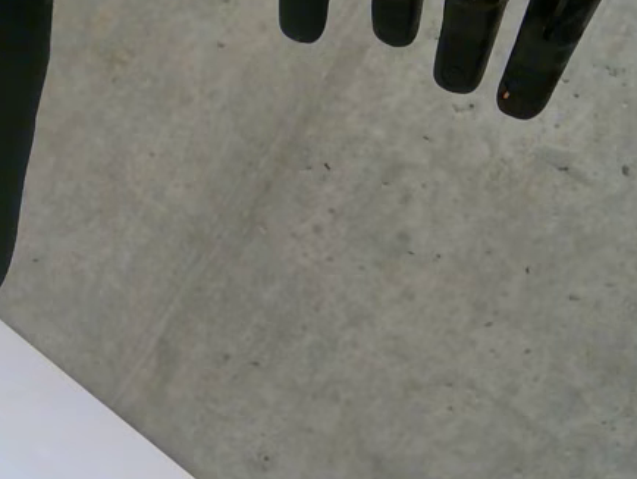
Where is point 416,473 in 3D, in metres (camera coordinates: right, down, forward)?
(0.114, 0.277, 0.685)

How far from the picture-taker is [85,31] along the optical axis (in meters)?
0.798

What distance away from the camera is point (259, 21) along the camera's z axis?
2.466 feet

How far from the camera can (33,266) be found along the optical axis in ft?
2.600

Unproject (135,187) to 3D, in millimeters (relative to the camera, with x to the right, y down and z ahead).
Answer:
(-248, -70, 771)

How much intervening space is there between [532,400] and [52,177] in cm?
68.6

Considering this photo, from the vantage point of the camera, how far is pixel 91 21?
2.615 feet

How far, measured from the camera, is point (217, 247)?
0.745 metres

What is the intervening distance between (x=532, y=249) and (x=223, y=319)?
38.2cm

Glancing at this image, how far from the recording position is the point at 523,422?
0.668m

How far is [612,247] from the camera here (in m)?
0.661

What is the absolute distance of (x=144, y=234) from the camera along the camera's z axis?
765 mm

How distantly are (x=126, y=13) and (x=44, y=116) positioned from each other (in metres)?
0.186

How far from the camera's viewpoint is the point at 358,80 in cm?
72.5

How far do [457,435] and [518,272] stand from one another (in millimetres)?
202

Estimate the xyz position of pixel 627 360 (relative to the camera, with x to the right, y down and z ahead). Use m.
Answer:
(0.339, 0.133, 0.652)

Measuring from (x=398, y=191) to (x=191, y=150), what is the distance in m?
0.276

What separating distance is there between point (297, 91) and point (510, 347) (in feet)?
1.319
